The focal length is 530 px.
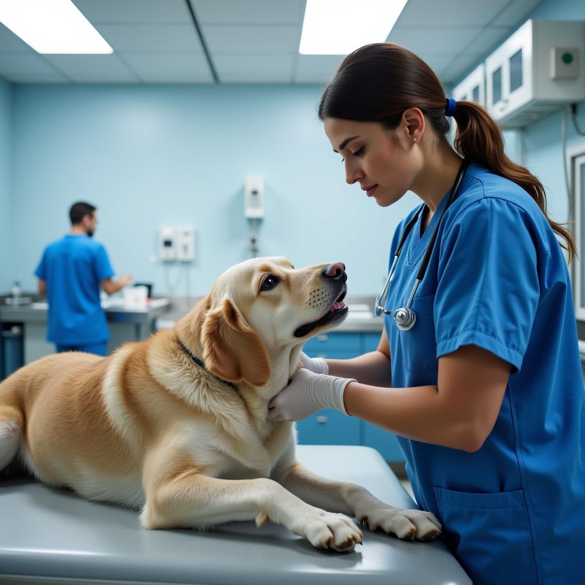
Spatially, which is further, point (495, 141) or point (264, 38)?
point (264, 38)

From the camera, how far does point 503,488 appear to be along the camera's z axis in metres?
0.96

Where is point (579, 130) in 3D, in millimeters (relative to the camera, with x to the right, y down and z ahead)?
(1402, -791, 2609)

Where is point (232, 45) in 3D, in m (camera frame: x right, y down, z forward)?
(-0.40, -1.65, 3.58)

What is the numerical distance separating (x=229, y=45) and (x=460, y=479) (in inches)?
132

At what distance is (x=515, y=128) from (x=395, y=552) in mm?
2990

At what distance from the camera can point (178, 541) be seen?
96cm

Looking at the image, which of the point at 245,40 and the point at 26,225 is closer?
the point at 245,40

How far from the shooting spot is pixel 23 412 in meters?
1.36

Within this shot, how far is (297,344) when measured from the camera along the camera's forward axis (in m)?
1.22

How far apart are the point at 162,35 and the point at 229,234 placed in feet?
5.19

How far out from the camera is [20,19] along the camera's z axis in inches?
127

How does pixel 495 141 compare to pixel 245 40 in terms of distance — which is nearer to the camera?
pixel 495 141

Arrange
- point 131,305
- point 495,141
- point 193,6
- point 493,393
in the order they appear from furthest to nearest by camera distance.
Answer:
1. point 131,305
2. point 193,6
3. point 495,141
4. point 493,393

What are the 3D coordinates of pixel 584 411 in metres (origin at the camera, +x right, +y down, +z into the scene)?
(0.59, 0.24, 1.07)

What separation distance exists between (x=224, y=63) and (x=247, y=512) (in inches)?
143

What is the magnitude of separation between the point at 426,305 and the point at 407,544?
44cm

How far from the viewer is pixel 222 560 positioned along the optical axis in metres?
0.88

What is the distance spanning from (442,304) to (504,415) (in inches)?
8.9

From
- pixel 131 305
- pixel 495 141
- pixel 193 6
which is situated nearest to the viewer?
pixel 495 141

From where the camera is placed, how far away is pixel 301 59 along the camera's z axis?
3.85 meters

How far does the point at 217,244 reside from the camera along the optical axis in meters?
4.45

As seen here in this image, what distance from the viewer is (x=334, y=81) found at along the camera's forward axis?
1130 millimetres
